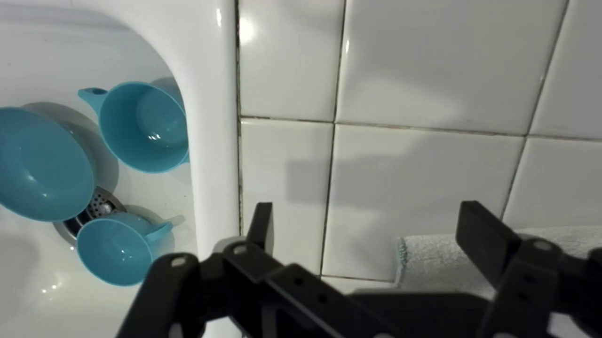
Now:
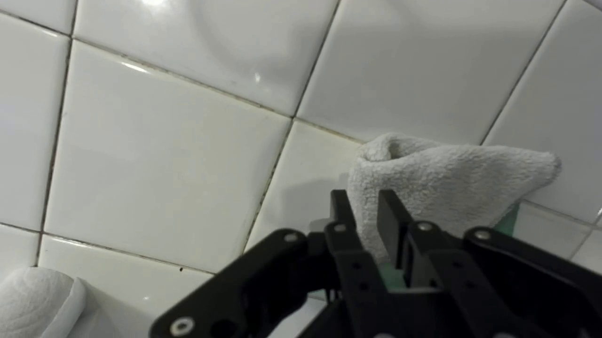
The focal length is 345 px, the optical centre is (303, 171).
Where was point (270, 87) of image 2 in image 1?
[502, 115]
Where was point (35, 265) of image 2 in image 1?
hidden
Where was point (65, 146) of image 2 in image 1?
[334, 206]
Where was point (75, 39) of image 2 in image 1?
[337, 123]
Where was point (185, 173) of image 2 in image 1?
[430, 207]
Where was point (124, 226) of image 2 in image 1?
[383, 260]
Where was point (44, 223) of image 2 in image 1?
[322, 268]
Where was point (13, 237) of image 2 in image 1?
hidden
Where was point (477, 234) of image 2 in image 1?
on the gripper
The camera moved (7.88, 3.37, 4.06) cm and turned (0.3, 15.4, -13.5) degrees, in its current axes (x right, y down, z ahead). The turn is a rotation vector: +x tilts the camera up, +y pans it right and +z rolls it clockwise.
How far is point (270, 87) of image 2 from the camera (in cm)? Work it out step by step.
In image 1: (502, 115)
Lens distortion: small
Corrected for the turn = (502, 115) rotated by (-0.3, -15.4, 13.5) degrees = (400, 155)
Parallax in x = 400 − 270 = 130 px
Pixels from centre = 400 − 303 = 97 px
Depth = (focal length × move right − pixels from centre × move ahead) / parallax = (345 × 7.88 − 97 × 4.06) / 130 = (2718.6 − 393.82) / 130 = 2324.78 / 130 = 17.9 cm
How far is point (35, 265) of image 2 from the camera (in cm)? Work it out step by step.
In image 1: hidden, so can't triangulate
Estimated depth ≈ 20.3 cm
